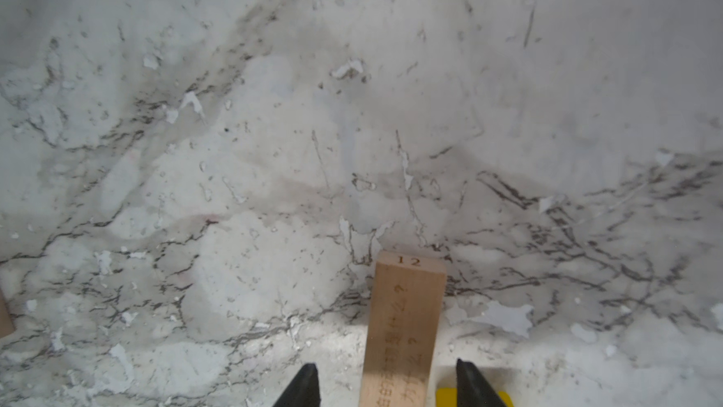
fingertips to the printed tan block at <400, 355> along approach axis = 7 millimetres
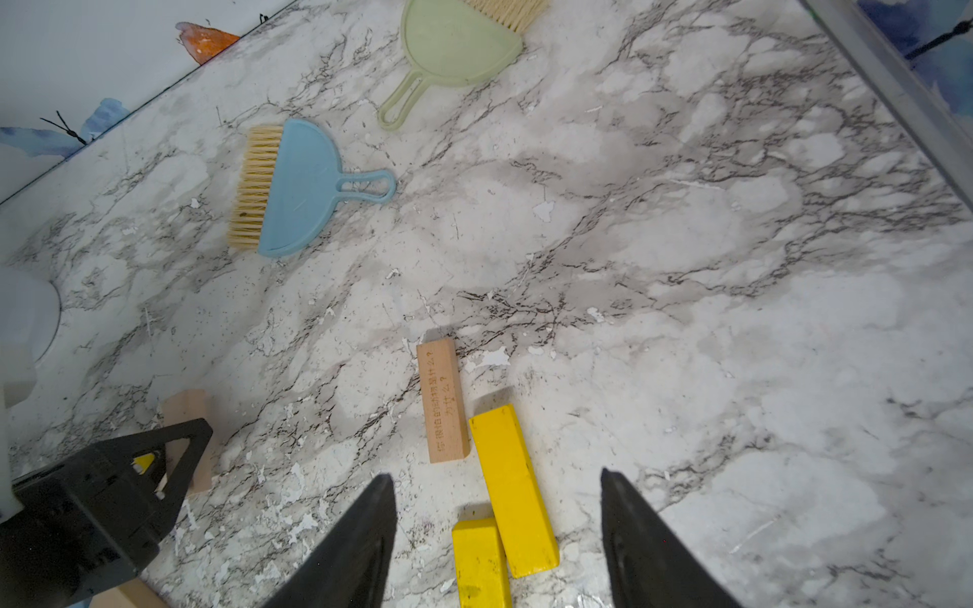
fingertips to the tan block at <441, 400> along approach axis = 118 millimetres
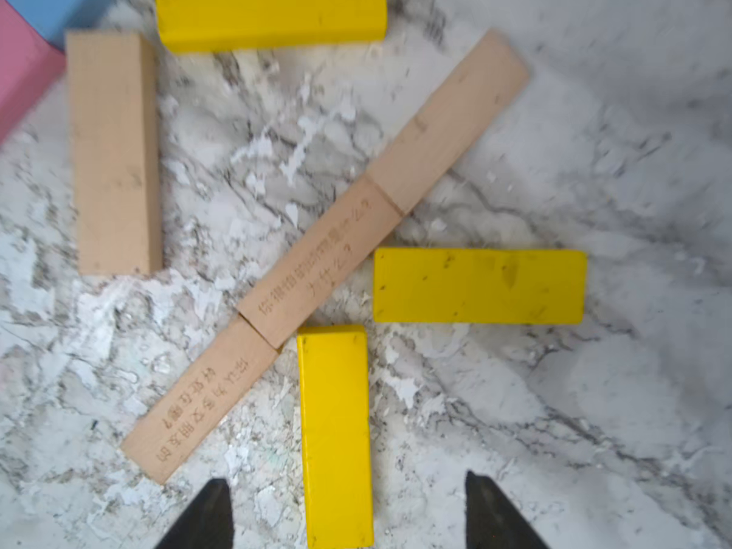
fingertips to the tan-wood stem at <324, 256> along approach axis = 96 millimetres
